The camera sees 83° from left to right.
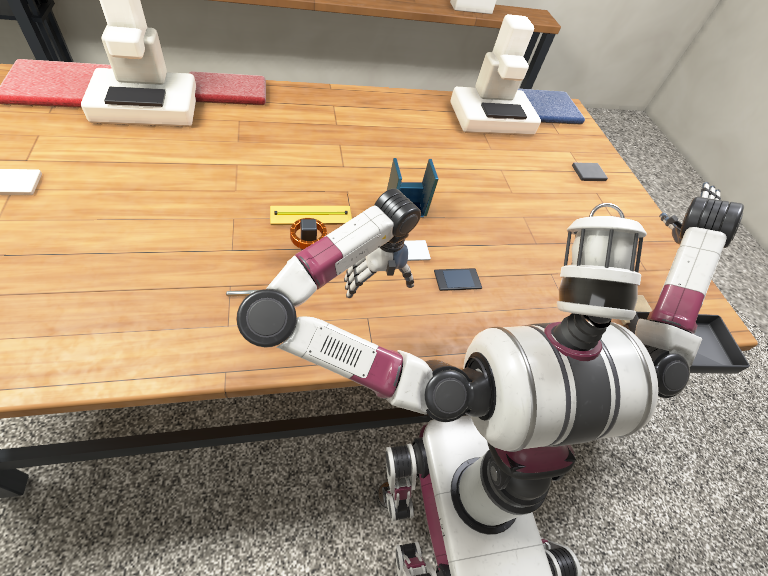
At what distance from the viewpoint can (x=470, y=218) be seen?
1514 mm

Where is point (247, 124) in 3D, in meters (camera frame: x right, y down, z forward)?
(-0.517, -0.620, 1.635)

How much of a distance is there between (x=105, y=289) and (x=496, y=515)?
115.0 centimetres

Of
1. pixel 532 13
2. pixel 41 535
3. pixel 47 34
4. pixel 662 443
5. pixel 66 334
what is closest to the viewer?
pixel 66 334

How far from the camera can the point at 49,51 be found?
2.63 meters

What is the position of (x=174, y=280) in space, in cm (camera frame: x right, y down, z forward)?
(-57.5, -2.1, 118.2)

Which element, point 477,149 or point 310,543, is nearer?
point 310,543

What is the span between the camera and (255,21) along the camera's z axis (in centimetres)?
282.1

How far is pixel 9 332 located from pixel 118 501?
0.83 meters

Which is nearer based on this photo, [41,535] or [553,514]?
[41,535]

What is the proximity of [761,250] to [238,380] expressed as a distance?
3553mm

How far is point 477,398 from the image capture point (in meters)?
0.77

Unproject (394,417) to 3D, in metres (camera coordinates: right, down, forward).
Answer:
(0.039, 0.477, 1.586)

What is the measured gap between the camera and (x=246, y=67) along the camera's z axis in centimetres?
304.8

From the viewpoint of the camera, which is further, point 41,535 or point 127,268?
point 41,535

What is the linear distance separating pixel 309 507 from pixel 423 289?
969mm

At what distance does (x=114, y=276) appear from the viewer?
3.810ft

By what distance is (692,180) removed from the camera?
3354mm

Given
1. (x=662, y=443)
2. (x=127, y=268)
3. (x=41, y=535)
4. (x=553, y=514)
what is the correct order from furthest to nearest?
(x=662, y=443) → (x=553, y=514) → (x=41, y=535) → (x=127, y=268)

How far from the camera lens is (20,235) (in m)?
1.19

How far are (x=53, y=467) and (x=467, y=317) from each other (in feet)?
5.21

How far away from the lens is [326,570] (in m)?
1.51

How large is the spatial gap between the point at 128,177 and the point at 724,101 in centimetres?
394.5
